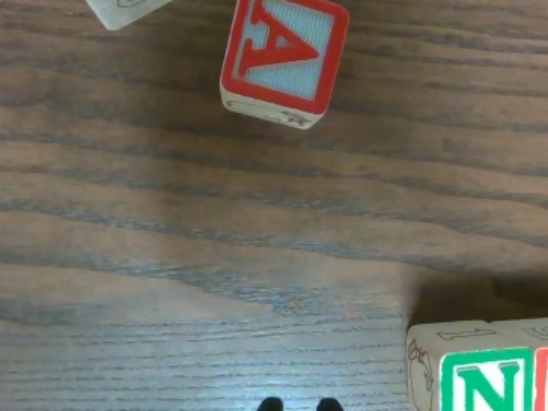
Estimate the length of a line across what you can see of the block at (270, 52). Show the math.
Real size ≈ 2.9 cm
Edges: (229, 42), (336, 69)
Apparent size = √((336 − 229)² + (69 − 42)²) = 110 px
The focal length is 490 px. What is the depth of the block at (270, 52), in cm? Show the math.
Depth = focal length × real size / apparent size = 490 × 2.9 / 110 = 12.9 cm
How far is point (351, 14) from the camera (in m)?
0.16
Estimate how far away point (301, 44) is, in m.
0.13
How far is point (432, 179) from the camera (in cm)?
16.7
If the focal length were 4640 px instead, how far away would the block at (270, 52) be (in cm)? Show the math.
Depth = focal length × real size / apparent size = 4640 × 2.9 / 110 = 122.3 cm
